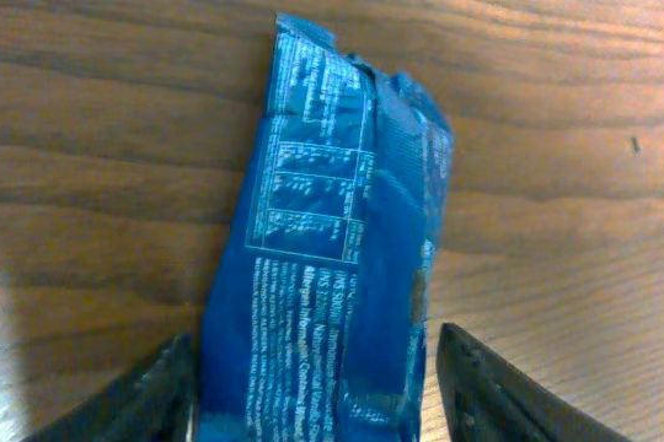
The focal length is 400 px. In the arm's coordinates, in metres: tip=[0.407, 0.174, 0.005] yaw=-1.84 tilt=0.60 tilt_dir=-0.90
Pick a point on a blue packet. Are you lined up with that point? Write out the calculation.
Blue packet: pixel (312, 364)
Going straight down, the gripper lands at: (304, 365)
Error right in the picture ≈ -0.005 m
Error up in the picture ≈ 0.006 m
Picture right, in the arm's axes = (cos(yaw), sin(yaw)) = (cos(-1.84), sin(-1.84)) = (-0.266, -0.964)
Picture up, in the arm's axes = (-sin(yaw), cos(yaw)) = (0.964, -0.266)
Move = error right × picture right + error up × picture up = -0.005 × (-0.266, -0.964) + 0.006 × (0.964, -0.266) = (0.007, 0.003) m
New position = tip + move = (0.407, 0.174) + (0.007, 0.003) = (0.414, 0.177) m
Distance to move = √(0.007² + 0.003²) = 0.008 m
Lined up (within 0.02 m)? 0.008 < 0.02, so yes
